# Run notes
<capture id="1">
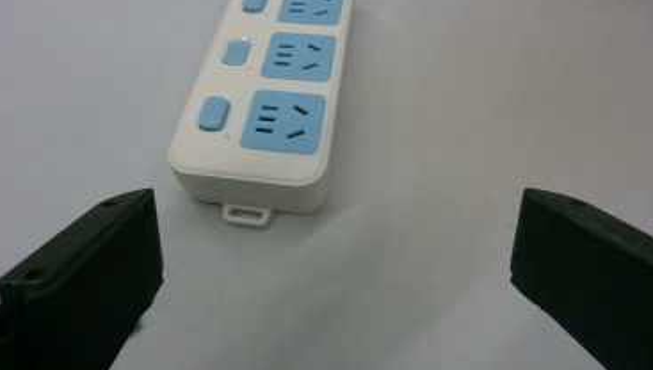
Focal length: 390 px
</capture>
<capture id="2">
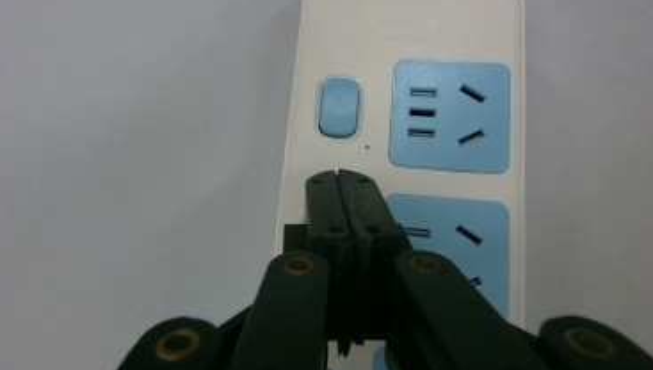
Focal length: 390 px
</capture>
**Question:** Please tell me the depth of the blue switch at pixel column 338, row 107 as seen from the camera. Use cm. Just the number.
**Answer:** 12.1

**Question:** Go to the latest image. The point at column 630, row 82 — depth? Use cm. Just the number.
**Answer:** 14.7

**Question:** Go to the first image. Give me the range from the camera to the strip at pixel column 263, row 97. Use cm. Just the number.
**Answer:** 18.6

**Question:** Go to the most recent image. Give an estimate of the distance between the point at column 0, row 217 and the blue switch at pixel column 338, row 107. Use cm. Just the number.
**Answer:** 15.0

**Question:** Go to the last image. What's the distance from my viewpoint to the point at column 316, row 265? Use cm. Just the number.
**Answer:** 7.1

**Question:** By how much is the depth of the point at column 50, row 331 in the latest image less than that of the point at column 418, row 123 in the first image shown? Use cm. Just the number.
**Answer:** 6.9

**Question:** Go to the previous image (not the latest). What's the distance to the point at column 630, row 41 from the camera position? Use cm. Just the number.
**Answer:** 24.6

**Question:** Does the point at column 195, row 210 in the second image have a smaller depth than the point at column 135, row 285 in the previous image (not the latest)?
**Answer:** no

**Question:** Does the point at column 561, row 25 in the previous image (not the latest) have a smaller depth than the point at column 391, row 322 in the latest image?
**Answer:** no

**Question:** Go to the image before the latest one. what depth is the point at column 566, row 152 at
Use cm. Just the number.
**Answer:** 20.3

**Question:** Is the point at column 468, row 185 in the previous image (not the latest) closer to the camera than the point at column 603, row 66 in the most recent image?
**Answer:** no

